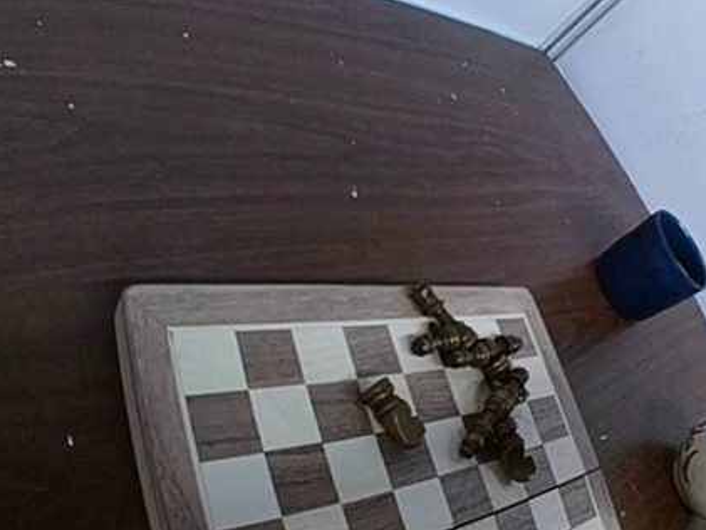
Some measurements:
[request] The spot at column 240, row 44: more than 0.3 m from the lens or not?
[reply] Yes
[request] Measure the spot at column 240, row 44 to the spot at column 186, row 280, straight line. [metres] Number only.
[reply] 0.225
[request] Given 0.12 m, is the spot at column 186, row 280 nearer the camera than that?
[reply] No
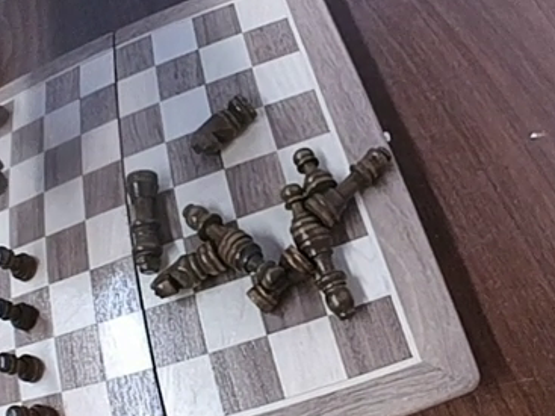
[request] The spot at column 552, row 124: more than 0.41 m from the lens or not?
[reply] No
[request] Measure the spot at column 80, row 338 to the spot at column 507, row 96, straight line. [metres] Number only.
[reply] 0.277
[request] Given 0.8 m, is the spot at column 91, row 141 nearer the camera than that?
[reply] Yes
